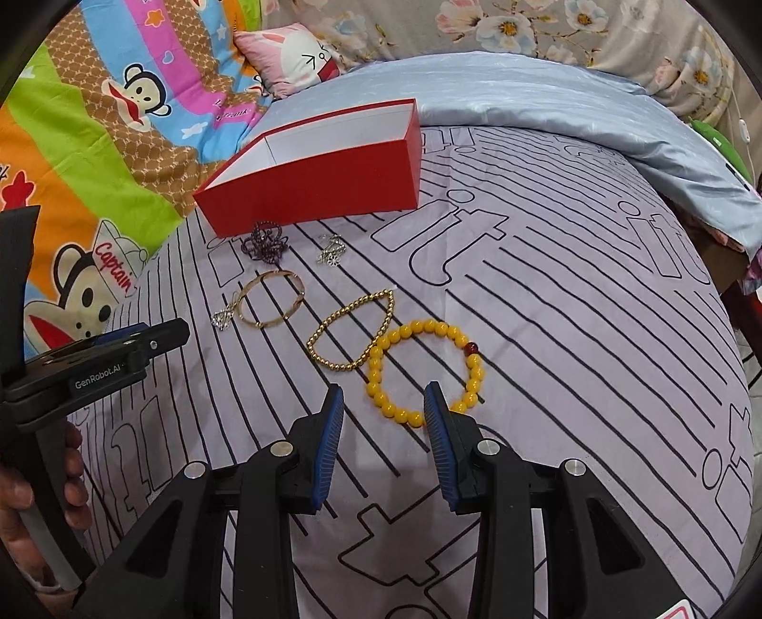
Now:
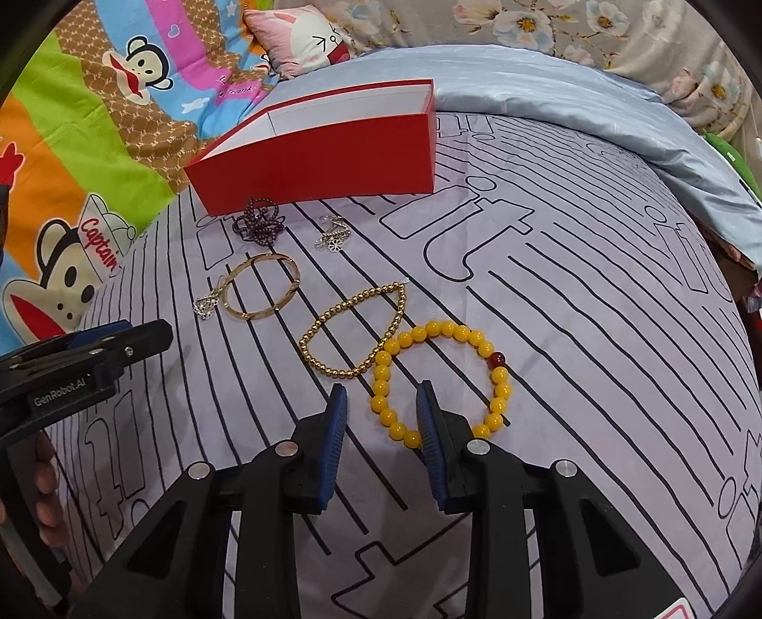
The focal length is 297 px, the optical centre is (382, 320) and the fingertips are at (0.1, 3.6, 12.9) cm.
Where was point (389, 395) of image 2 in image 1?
[382, 381]
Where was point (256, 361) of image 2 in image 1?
[271, 362]
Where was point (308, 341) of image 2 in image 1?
[314, 342]
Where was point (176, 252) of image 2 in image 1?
[190, 271]
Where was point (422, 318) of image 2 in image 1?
[408, 318]
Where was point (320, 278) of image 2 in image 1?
[321, 290]
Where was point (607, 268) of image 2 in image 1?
[576, 263]
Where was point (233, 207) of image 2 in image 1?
[240, 230]
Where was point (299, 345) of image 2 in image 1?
[307, 346]
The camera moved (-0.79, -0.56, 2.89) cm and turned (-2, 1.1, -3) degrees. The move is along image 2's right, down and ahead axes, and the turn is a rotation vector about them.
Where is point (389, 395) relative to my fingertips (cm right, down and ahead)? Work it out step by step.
Same point in image 1: (382, 381)
Lens distortion: small
With the camera's turn undone = (382, 381) rotated by (2, -1.1, 3) degrees = (373, 370)
Parallax in y = 370 − 395 = -25 px
Pixels from centre = 370 − 320 = 50 px
Depth = (focal length × move down − pixels from centre × move ahead) ÷ parallax = (297 × (-0.56) − 50 × 2.89) ÷ (-25) = (-166.32 − 144.5) ÷ (-25) = -310.82 ÷ (-25) = 12.4 cm
Right of the camera = (x − centre x) × depth ÷ focal length = (389 − 382) × 12.4 ÷ 297 = 0.3 cm
Down from the camera = (y − centre y) × depth ÷ focal length = (395 − 320) × 12.4 ÷ 297 = 3.1 cm
From the fingertips = (right, down, depth) − fingertips = (0.3, 3.1, 12.4) − (0.1, 3.6, 12.9) = (0.2, -0.5, -0.5) cm
Would the fingertips close on that exact spot? yes
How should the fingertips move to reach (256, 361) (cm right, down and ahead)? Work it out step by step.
Same point in image 1: (271, 362)
Lens distortion: small
With the camera's turn undone = (271, 362) rotated by (2, -1.1, 3) degrees = (263, 346)
Parallax in y = 346 − 361 = -15 px
Pixels from centre = 346 − 320 = 26 px
Depth = (focal length × move down − pixels from centre × move ahead) ÷ parallax = (297 × (-0.56) − 26 × 2.89) ÷ (-15) = (-166.32 − 75.14) ÷ (-15) = -241.46 ÷ (-15) = 16.1 cm
Right of the camera ≈ -7.4 cm
Down from the camera ≈ 2.4 cm
From the fingertips = (right, down, depth) − fingertips = (-7.4, 2.4, 16.1) − (0.1, 3.6, 12.9) = (-7.5, -1.2, 3.2) cm
Would the fingertips close on that exact spot? no
